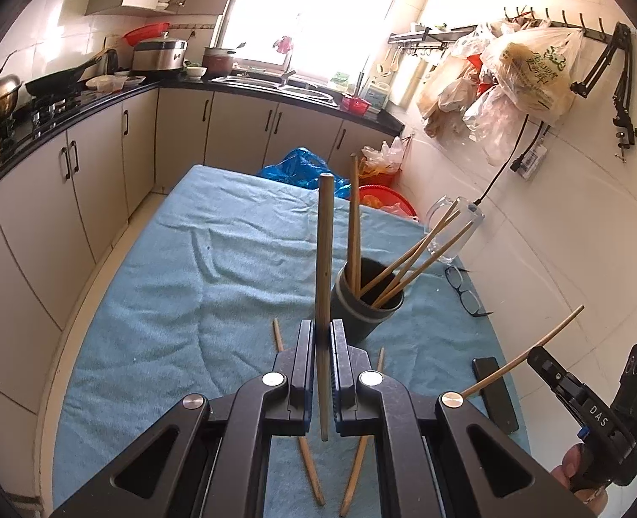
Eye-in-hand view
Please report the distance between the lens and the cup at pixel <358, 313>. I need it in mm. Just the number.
280
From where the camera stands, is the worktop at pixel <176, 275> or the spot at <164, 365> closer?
spot at <164, 365>
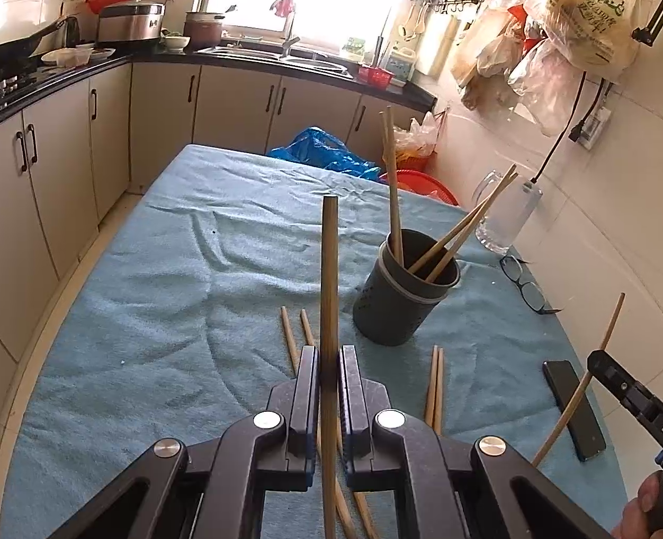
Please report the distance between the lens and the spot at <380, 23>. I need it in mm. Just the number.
1542
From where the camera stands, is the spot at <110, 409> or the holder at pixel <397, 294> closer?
spot at <110, 409>
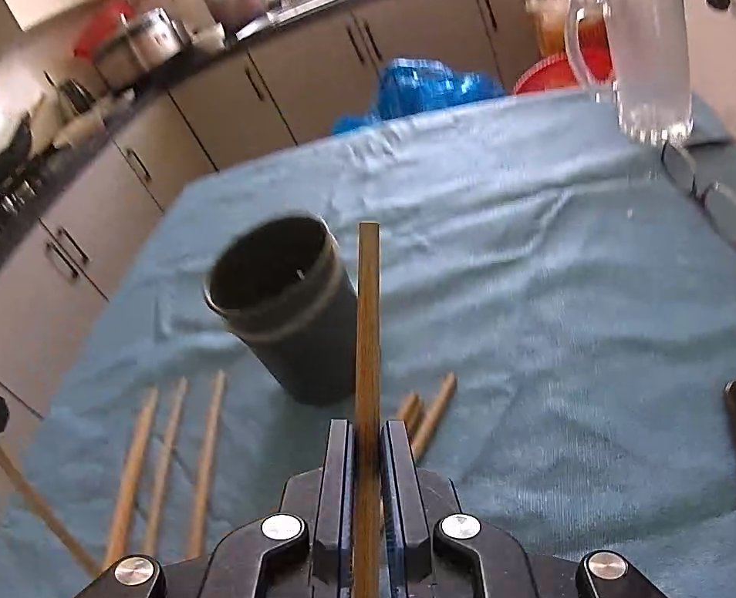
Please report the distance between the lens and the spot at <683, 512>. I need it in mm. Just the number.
177
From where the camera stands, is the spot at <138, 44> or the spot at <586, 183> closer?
spot at <586, 183>
